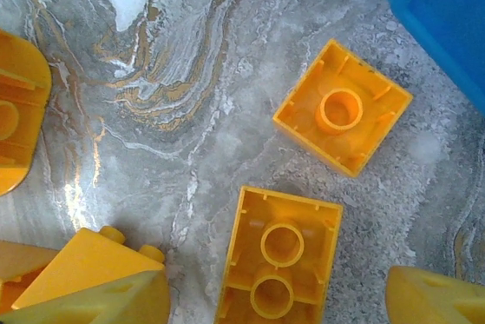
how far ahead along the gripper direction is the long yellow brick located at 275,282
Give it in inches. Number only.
0.5
